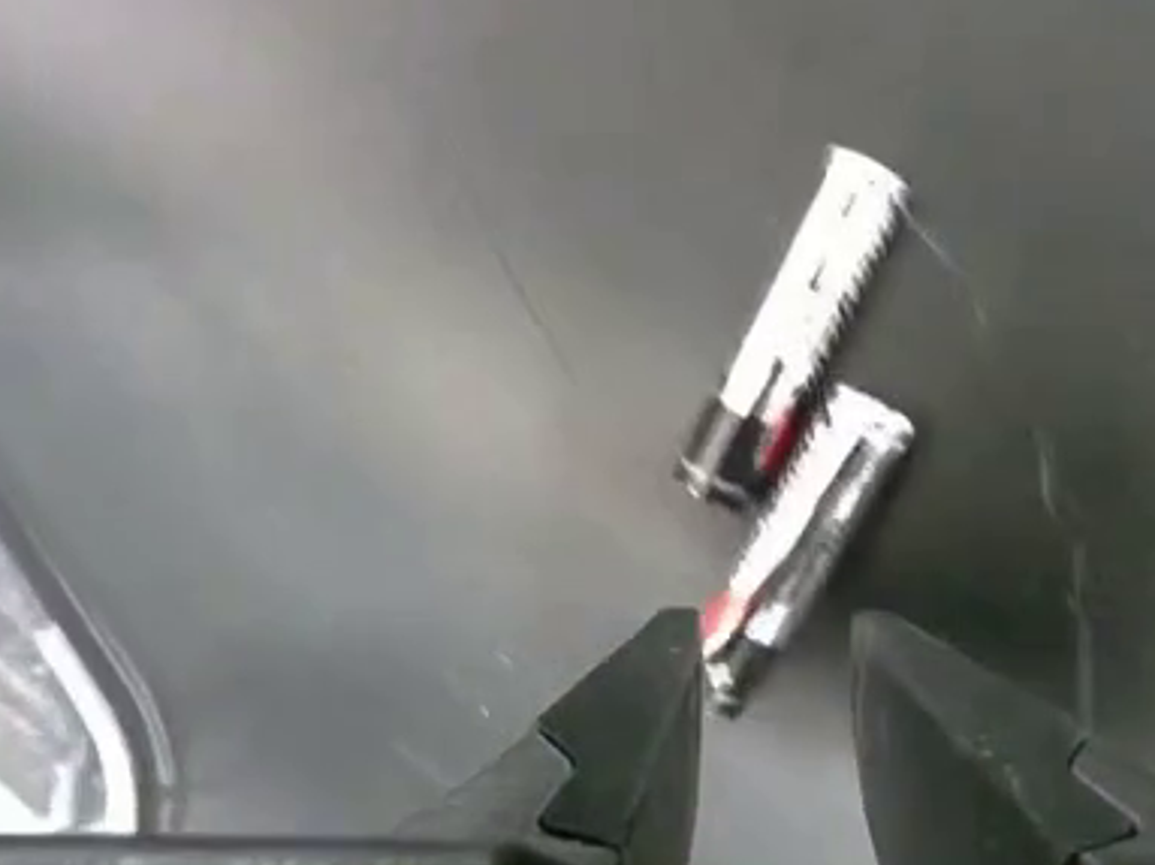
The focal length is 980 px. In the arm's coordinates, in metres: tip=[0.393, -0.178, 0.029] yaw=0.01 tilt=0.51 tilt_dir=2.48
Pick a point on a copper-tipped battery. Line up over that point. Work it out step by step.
Copper-tipped battery: at (746, 435)
Going straight down, the gripper lands at: (821, 639)
Error right in the picture ~ -0.008 m
Error up in the picture ~ 0.026 m
Picture right, in the arm's axes = (cos(yaw), sin(yaw)) = (cos(0.01), sin(0.01)) = (1.000, 0.010)
Picture up, in the arm's axes = (-sin(yaw), cos(yaw)) = (-0.010, 1.000)
Move = error right * picture right + error up * picture up = -0.008 * (1.000, 0.010) + 0.026 * (-0.010, 1.000) = (-0.008, 0.026) m
Goal = tip + move = (0.393, -0.178) + (-0.008, 0.026) = (0.385, -0.152) m
Length of the move = sqrt((-0.008)**2 + 0.026**2) = 0.027 m
Lined up to begin with (within 0.02 m)? 0.027 >= 0.02, so no
